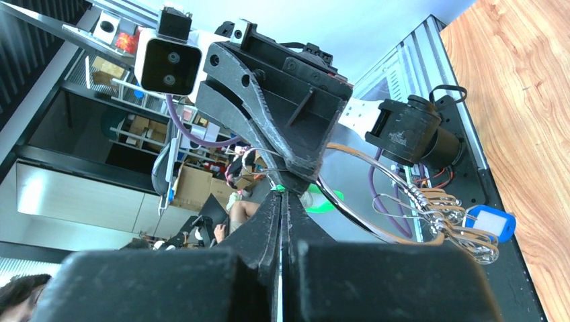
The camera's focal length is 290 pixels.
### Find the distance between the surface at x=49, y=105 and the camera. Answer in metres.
3.691 m

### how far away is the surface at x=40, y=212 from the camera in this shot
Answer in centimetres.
352.4 cm

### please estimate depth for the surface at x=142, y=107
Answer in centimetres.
403.9 cm

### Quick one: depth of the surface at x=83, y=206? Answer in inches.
144.0 in

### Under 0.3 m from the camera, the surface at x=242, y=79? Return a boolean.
True

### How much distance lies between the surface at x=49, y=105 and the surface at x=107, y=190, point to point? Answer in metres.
1.327 m

